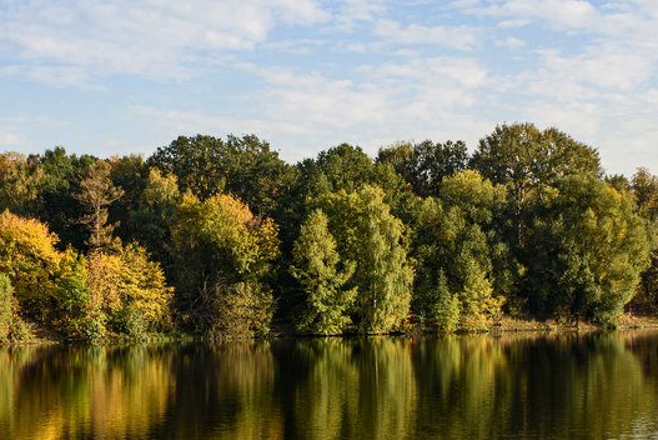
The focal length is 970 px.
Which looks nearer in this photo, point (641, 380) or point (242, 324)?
point (641, 380)

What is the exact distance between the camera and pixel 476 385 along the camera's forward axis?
3700cm

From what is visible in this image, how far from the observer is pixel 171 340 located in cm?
6653

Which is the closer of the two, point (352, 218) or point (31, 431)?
point (31, 431)

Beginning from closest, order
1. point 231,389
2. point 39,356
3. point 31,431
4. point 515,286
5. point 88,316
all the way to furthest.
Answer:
1. point 31,431
2. point 231,389
3. point 39,356
4. point 88,316
5. point 515,286

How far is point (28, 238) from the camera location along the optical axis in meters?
64.2

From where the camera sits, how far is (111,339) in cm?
6539

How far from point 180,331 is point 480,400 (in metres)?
40.4

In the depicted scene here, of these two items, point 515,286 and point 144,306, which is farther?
point 515,286

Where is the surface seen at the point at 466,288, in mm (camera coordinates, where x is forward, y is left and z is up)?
(75085, -10356, -5271)

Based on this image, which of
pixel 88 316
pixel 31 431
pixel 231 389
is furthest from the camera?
pixel 88 316

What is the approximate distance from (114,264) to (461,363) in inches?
1089

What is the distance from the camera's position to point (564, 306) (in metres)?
80.0

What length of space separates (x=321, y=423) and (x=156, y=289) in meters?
42.2

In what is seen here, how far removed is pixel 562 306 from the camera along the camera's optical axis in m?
79.9

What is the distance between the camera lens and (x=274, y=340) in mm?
68231

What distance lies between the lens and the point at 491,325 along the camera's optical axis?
253 ft

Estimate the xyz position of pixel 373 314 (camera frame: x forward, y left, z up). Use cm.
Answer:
(7068, -319, -689)

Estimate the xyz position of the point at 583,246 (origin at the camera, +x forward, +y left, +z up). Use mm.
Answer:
(77134, -19492, -2192)

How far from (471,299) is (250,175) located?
20.2m

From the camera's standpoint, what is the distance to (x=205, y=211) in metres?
70.1

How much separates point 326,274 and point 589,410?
131 ft

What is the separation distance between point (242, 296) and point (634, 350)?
26.1 meters
